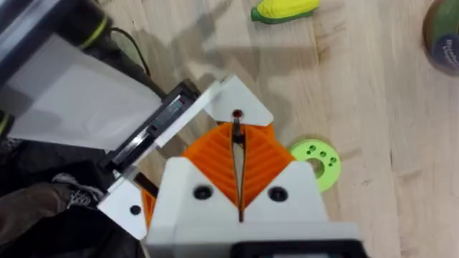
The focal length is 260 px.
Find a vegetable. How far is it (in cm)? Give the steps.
Location: (283, 11)
Edge pixels: (251, 12), (312, 12)
Size in pixels = 312 − 251 = 61 px
Physical size ≈ 8.3 cm
Depth = focal length × physical size / size in pixels = 260 × 8.3 / 61 = 35.4 cm
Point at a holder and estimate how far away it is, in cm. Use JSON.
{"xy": [329, 168], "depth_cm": 40.5}
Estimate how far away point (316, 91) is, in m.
0.395
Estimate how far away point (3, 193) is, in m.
1.436
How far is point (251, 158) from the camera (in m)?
0.168
